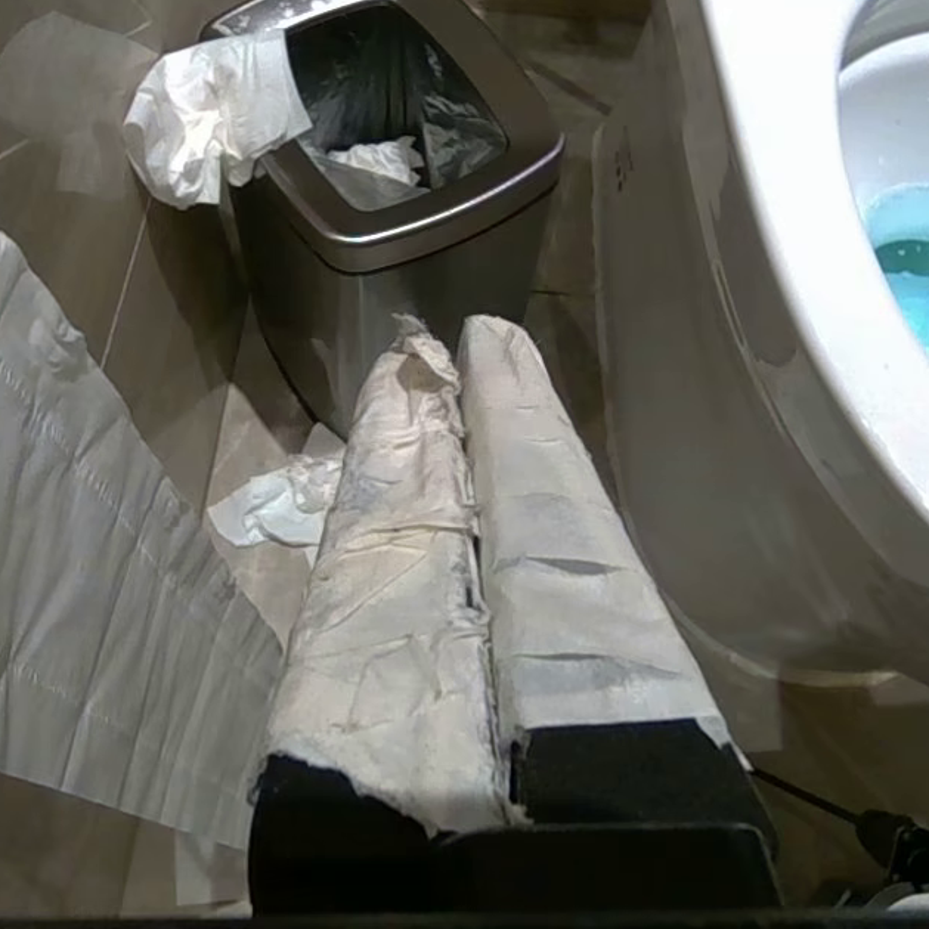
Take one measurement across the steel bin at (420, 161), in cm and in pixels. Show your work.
Actual size ≈ 21.4 cm
Edge pixels: (240, 239), (548, 107)
Size in the image = √((548 − 240)² + (239 − 107)²) = 335 px
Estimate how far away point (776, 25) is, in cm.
45.4
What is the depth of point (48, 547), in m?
0.24
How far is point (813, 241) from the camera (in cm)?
39.6
